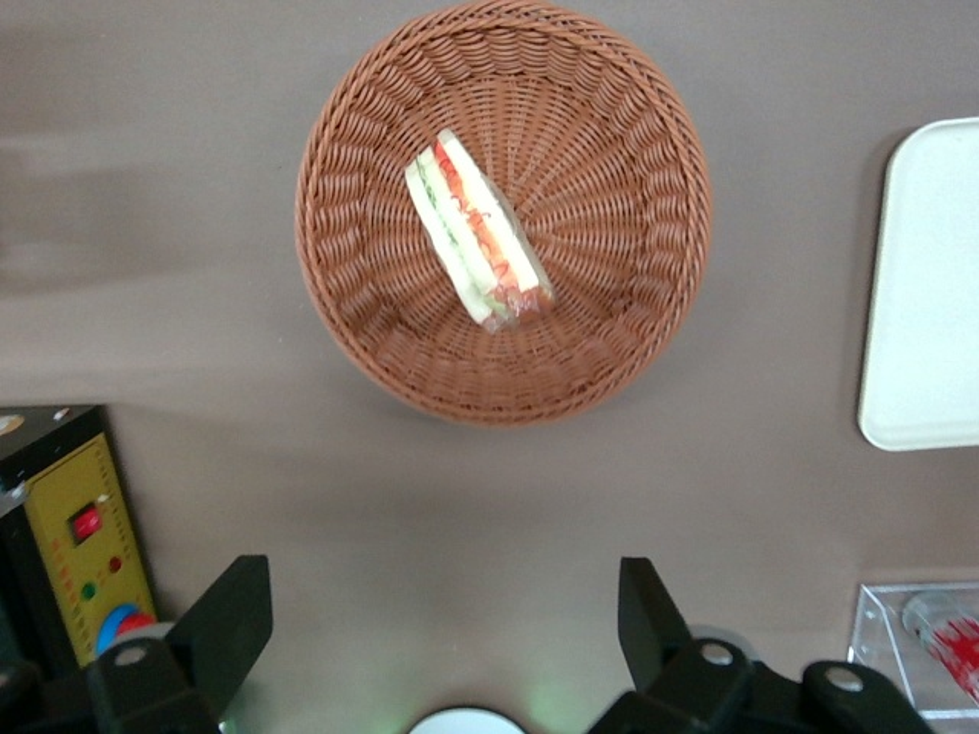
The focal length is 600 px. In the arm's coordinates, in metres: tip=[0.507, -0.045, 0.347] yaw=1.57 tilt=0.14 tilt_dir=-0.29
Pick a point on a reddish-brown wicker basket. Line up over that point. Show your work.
Reddish-brown wicker basket: at (611, 350)
Spot straight below the gripper: (492, 314)
Error right in the picture ≈ 0.093 m
Error up in the picture ≈ -0.022 m
Picture right, in the arm's axes = (cos(yaw), sin(yaw)) = (cos(1.57), sin(1.57)) = (0.001, 1.000)
Picture up, in the arm's axes = (-sin(yaw), cos(yaw)) = (-1.000, 0.001)
Move = error right × picture right + error up × picture up = 0.093 × (0.001, 1.000) + (-0.022) × (-1.000, 0.001) = (0.022, 0.093) m
Target = tip + move = (0.507, -0.045) + (0.022, 0.093) = (0.529, 0.048) m
Distance to move = √(0.022² + 0.093²) = 0.096 m
Lined up already (within 0.02 m)? 0.096 ≥ 0.02, so no
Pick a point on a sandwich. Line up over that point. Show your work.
Sandwich: at (476, 231)
Spot straight below the gripper: (492, 314)
Error right in the picture ≈ -0.005 m
Error up in the picture ≈ 0.074 m
Picture right, in the arm's axes = (cos(yaw), sin(yaw)) = (cos(1.57), sin(1.57)) = (0.001, 1.000)
Picture up, in the arm's axes = (-sin(yaw), cos(yaw)) = (-1.000, 0.001)
Move = error right × picture right + error up × picture up = -0.005 × (0.001, 1.000) + 0.074 × (-1.000, 0.001) = (-0.074, -0.005) m
Target = tip + move = (0.507, -0.045) + (-0.074, -0.005) = (0.433, -0.050) m
Distance to move = √((-0.074)² + (-0.005)²) = 0.074 m
Lined up already (within 0.02 m)? 0.074 ≥ 0.02, so no
